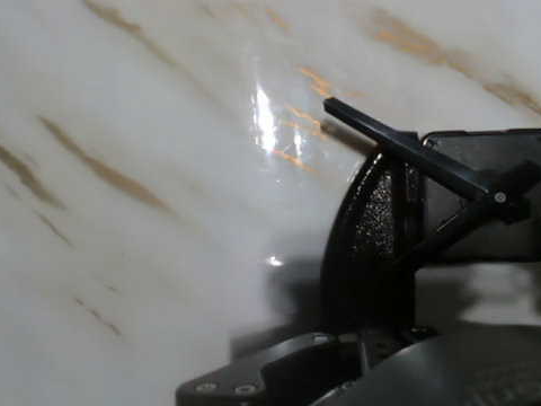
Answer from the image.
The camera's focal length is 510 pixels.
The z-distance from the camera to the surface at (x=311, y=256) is 0.238 m.
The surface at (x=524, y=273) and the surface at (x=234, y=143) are 0.148 m apart.
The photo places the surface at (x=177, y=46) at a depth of 0.239 m.
